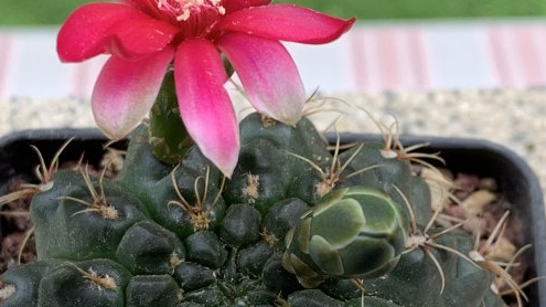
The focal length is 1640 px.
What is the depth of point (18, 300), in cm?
20.5
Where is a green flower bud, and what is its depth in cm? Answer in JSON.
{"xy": [346, 236], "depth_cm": 18.0}
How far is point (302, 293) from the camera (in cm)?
20.3
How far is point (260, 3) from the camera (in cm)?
19.7
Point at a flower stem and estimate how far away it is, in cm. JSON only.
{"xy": [168, 125], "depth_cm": 20.6}
